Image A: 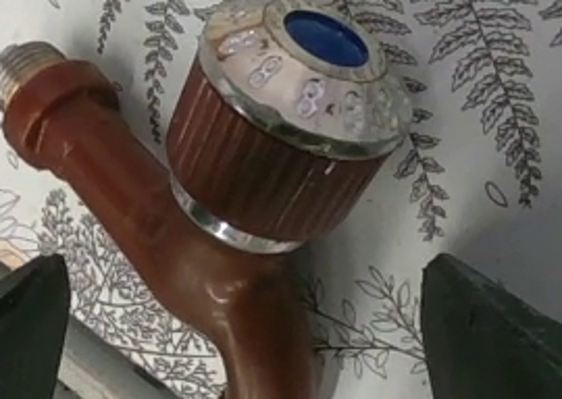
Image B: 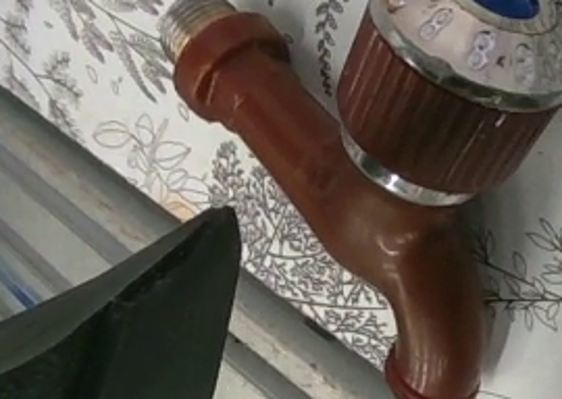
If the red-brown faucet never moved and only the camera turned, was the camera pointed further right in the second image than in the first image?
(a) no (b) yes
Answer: (a) no
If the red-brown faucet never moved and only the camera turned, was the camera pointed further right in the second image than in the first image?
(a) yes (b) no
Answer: (b) no
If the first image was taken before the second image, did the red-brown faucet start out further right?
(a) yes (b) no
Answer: (b) no
